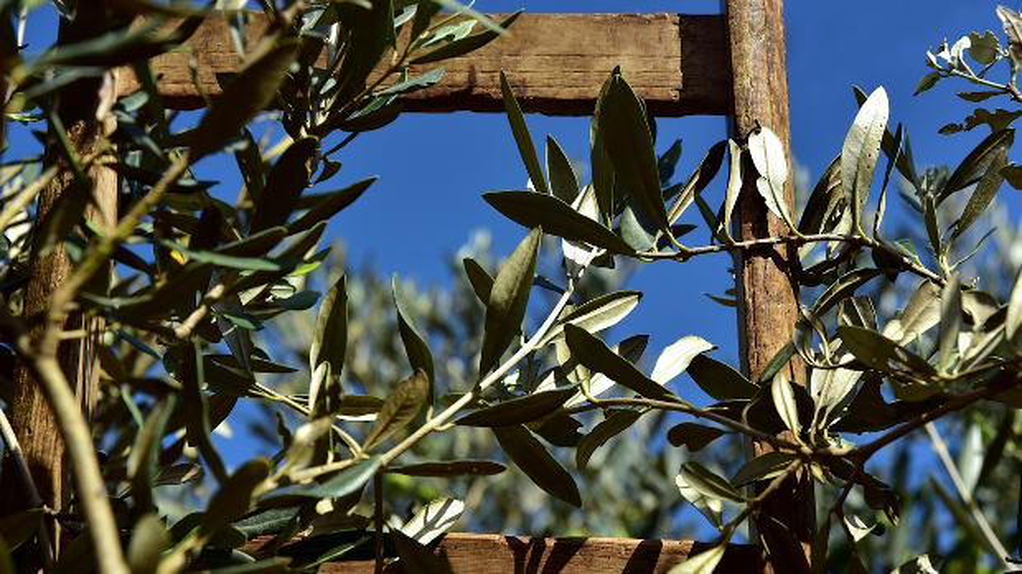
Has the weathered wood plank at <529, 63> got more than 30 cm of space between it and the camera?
Yes.
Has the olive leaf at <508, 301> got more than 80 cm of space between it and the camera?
No.
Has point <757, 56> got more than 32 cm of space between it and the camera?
Yes.
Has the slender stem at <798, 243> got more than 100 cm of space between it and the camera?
No.
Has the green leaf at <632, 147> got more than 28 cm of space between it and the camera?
Yes.
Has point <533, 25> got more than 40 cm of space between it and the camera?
Yes.
